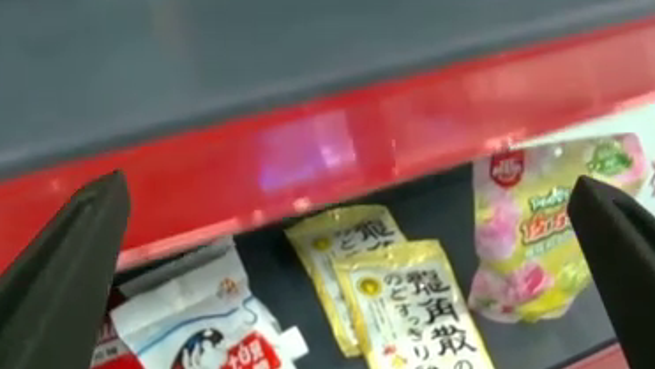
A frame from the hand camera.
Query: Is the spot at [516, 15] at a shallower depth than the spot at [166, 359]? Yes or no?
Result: Yes.
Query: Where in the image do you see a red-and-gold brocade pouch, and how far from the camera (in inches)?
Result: I can't spot any red-and-gold brocade pouch.
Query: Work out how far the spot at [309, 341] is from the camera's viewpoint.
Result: Relative to the camera, the spot at [309, 341] sits at a depth of 23.8 inches.
